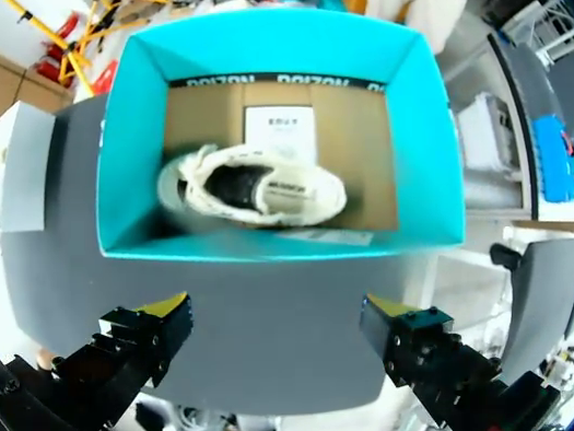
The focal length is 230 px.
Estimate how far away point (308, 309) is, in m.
0.351
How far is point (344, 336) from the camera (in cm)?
35.3
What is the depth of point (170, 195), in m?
0.290
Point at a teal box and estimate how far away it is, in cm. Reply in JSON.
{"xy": [164, 54], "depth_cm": 24.7}
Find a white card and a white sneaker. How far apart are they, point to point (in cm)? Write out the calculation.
White card: pixel (283, 130), depth ~ 34.6 cm
White sneaker: pixel (242, 183), depth ~ 27.1 cm
Offset in the image plane ~ 10.8 cm
Depth offset = 34.6 - 27.1 = 7.5 cm
Straight-line distance = sqrt(offset in the image plane**2 + depth offset**2) = sqrt(10.8**2 + 7.5**2) = 13.1 cm
